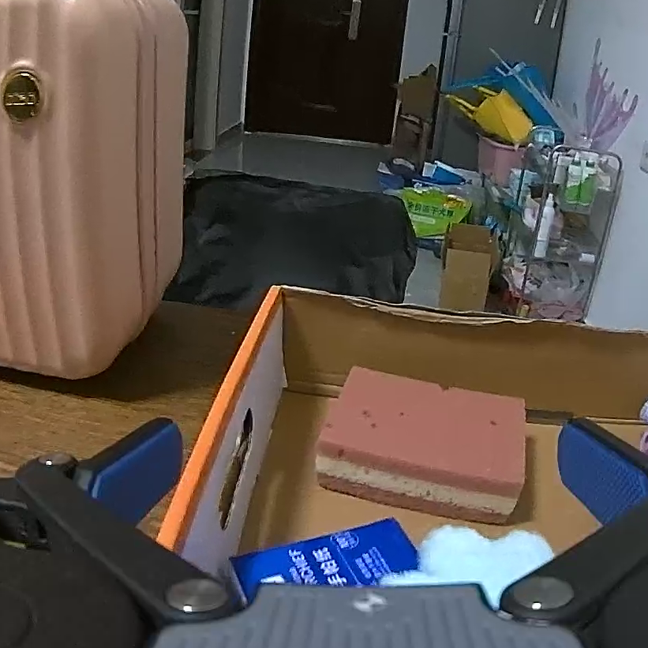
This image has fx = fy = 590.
Planning a pinch grasp on the pink sponge: how wide is it (cm)? No need to be exact. Number only.
Answer:
10
Give an estimate of the distance between the pink sponge seen at (412,443) and the pink ribbed case seen at (30,245). I need it in cm. No need to be exact. Number only.
Answer:
22
